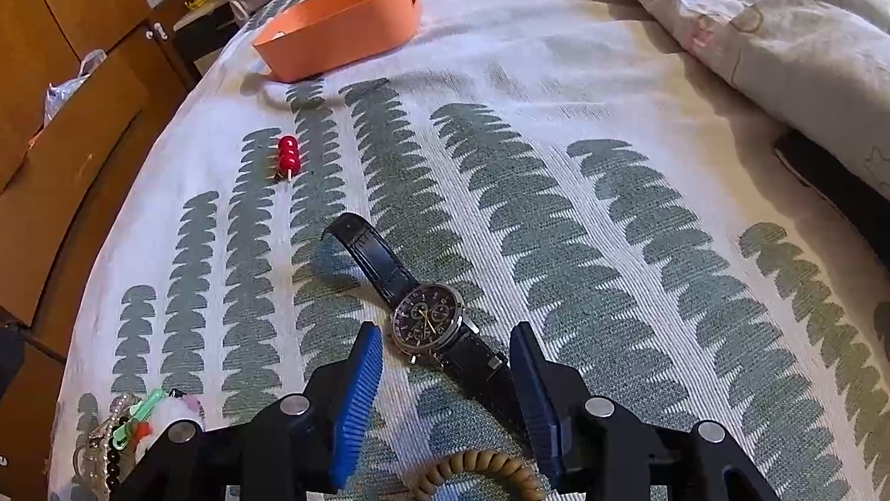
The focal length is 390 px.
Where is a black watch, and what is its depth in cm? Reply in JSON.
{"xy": [433, 330], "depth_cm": 17.5}
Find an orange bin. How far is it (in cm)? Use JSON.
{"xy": [366, 16], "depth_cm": 34.6}
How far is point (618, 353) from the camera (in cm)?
15.2
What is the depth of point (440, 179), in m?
0.239
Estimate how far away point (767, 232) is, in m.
0.173
